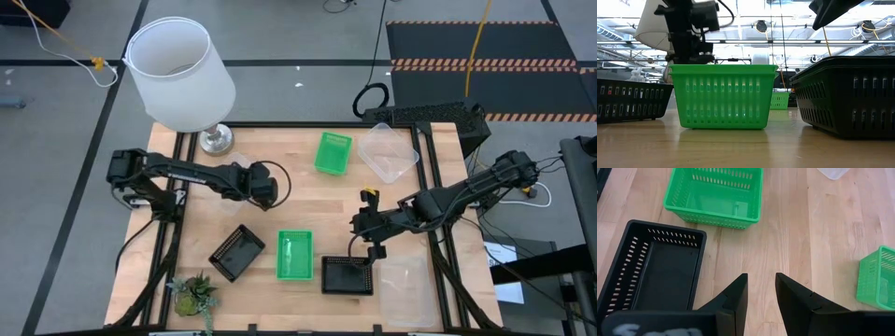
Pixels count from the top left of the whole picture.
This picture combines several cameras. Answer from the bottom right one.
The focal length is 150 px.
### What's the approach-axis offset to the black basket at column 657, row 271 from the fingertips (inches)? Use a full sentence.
The fingertips would draw even with the black basket at column 657, row 271 after a forward move of 5.1 in.

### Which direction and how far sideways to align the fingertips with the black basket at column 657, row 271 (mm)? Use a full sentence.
Centering the tool tip on the black basket at column 657, row 271 calls for a sideways translation of 161 mm left.

